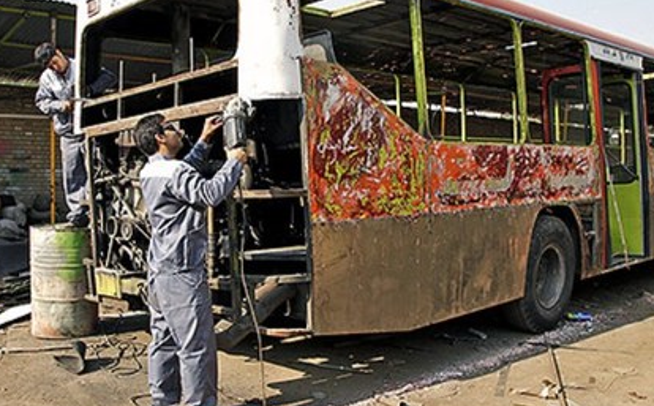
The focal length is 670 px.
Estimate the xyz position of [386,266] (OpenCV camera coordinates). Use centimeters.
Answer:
(39, 42, 450)

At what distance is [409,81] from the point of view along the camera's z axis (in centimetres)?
682

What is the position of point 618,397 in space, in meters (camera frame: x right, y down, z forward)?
(1.94, 1.29, 4.64)

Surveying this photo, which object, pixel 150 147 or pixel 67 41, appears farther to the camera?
pixel 67 41

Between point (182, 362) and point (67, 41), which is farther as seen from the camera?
point (67, 41)

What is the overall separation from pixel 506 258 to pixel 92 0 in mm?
4040

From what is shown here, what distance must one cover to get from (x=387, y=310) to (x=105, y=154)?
2570mm

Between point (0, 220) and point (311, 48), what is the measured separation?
23.2 feet

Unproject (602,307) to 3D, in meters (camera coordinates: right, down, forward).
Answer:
(3.02, 1.14, 7.58)

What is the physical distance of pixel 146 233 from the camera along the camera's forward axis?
486 cm

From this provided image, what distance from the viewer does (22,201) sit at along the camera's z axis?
12073mm

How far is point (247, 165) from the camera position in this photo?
4102 millimetres

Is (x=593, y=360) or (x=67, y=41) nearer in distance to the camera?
(x=593, y=360)

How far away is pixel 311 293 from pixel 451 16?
2.83 meters

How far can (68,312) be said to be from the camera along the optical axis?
18.9 feet

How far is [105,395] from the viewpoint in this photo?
4464 mm

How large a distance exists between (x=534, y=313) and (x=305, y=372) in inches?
90.9

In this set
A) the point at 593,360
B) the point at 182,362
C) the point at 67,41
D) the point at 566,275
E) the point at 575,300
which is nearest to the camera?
the point at 182,362

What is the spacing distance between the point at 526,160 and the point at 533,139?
1.21 ft

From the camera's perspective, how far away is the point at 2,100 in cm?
1212

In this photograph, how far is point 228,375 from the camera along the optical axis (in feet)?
16.2

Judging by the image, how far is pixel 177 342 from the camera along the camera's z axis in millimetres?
3817

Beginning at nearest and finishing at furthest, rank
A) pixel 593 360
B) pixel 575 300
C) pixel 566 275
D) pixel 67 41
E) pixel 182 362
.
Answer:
pixel 182 362, pixel 593 360, pixel 566 275, pixel 575 300, pixel 67 41
